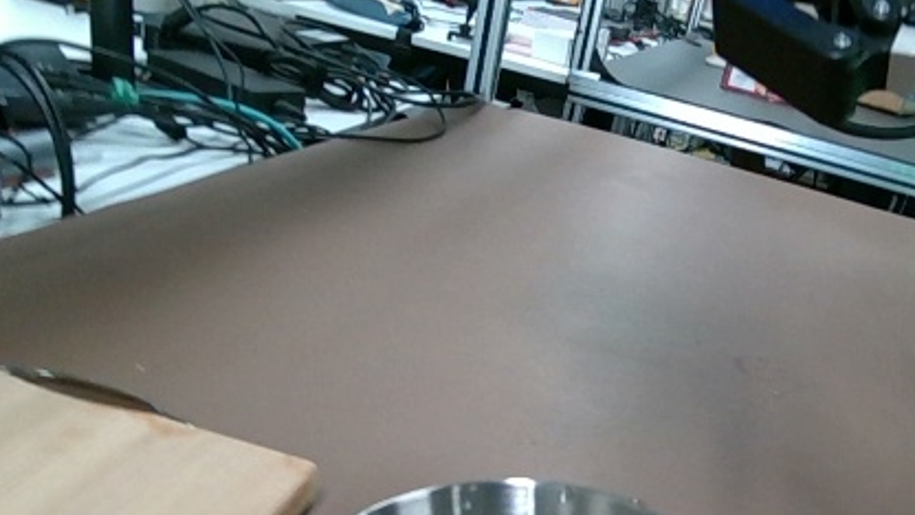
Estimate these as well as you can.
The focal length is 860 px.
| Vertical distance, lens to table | 24.2 cm |
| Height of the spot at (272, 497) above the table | 1.8 cm |
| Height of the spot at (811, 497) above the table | 0.0 cm |
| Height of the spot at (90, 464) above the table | 1.9 cm |
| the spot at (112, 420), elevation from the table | 1.8 cm |
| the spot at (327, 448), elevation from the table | 0.0 cm |
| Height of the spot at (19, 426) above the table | 1.9 cm |
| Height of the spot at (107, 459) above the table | 1.8 cm |
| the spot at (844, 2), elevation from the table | 24.8 cm |
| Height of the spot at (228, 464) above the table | 1.9 cm |
